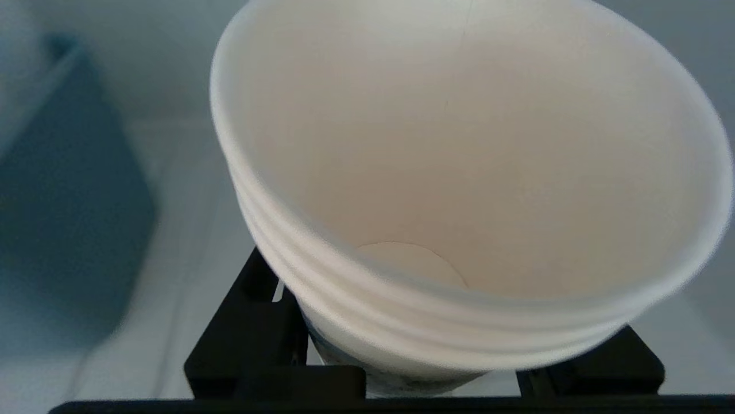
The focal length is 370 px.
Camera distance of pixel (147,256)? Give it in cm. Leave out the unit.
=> 17.0
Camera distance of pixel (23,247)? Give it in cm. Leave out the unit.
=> 10.6
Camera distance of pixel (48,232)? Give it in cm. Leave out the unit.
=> 11.4
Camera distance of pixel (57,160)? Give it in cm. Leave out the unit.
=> 11.8
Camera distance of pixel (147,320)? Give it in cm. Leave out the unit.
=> 15.1
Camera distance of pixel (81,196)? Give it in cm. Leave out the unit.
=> 12.9
